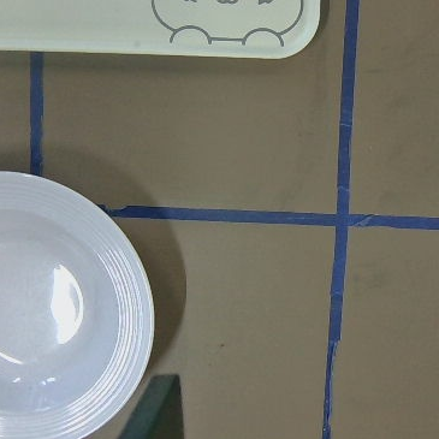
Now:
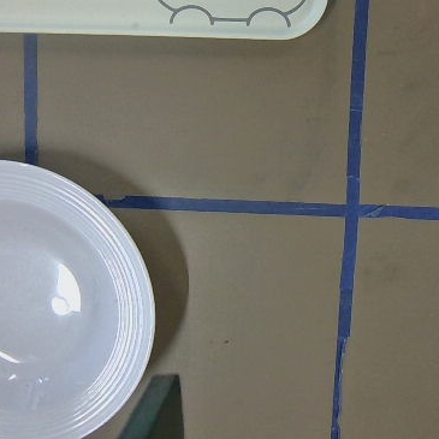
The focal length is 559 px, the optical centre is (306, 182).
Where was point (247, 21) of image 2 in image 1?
[242, 40]
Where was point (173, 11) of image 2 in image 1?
[173, 31]
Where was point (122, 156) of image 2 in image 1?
[123, 168]
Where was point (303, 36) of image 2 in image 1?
[295, 55]
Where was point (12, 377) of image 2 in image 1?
[17, 379]
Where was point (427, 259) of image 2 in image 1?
[413, 266]
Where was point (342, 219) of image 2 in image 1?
[332, 228]
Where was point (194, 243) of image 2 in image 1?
[191, 251]
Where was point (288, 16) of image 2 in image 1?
[281, 36]
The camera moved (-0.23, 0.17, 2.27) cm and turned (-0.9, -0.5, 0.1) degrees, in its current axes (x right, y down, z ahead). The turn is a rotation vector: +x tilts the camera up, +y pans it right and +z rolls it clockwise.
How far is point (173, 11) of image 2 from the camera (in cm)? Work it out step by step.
In image 1: (173, 31)
Lens distortion: small
Without the rotation = (173, 31) rotated by (0.9, 0.5, -0.1) degrees = (177, 22)
Disparity in y = 22 − 11 = 11 px
Pixels from centre = 22 − 182 = -160 px
Depth = (focal length × move down − pixels from centre × move ahead) ÷ disparity = (559 × 0.17 − (-160) × 2.27) ÷ 11 = (95.03 − (-363.2)) ÷ 11 = 458.23 ÷ 11 = 41.7 cm
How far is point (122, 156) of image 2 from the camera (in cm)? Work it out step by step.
In image 1: (123, 168)
Lens distortion: small
Without the rotation = (123, 168) rotated by (0.9, 0.5, -0.1) degrees = (128, 160)
Disparity in x = 128 − 122 = 6 px, too small to triangulate
Depth ≈ 42.6 cm
